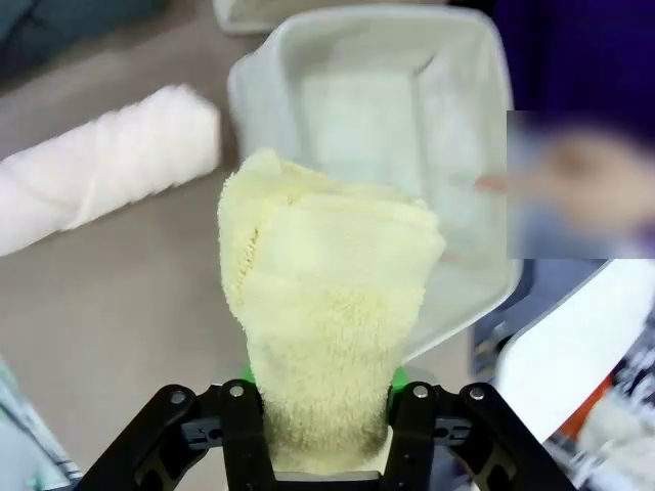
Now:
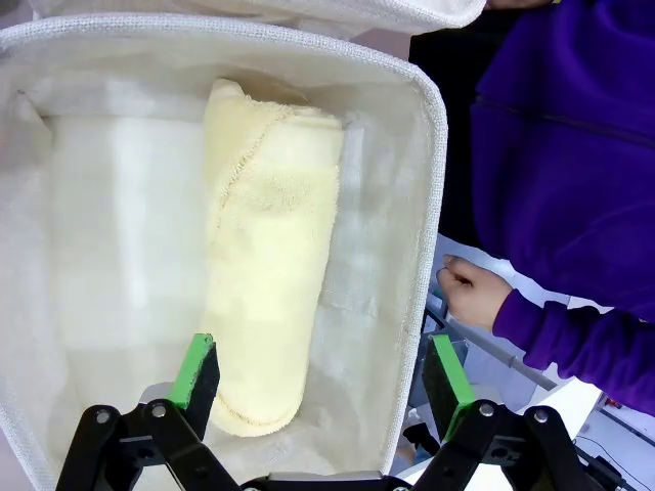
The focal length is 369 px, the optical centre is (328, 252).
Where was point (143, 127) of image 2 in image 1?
[314, 82]
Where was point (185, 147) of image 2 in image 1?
[341, 90]
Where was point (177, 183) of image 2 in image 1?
[342, 113]
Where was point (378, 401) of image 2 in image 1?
[501, 212]
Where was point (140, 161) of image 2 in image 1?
[317, 103]
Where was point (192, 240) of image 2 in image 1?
[359, 147]
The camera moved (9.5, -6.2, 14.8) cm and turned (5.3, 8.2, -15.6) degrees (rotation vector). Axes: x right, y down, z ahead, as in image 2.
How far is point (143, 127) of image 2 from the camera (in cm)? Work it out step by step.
Match in image 1: (314, 82)
Lens distortion: too large to triangulate
Depth ≈ 20.4 cm
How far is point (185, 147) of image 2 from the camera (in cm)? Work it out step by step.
Match in image 1: (341, 90)
Lens distortion: too large to triangulate
Depth ≈ 22.1 cm
